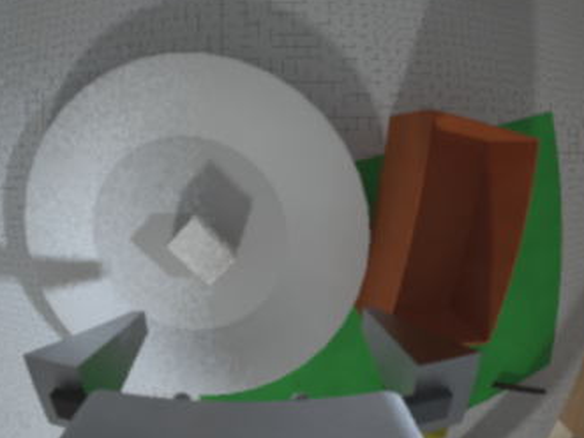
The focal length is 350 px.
How far do the arm's fingertips sit from the surface at (115, 94)? [centimeters] Number only. 17.3
How far must the arm move sideways so the gripper is aligned with the plate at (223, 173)? [centimeters] Number only. Count right as positive. -2.4
To grab the bin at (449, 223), do I steer left or right? right
Find the gripper displacement, left-right and up-down in the camera view, that aligns it with the block at (202, 249). [centimeters] Number only. Count right and up as positive. [-3.7, +1.8]
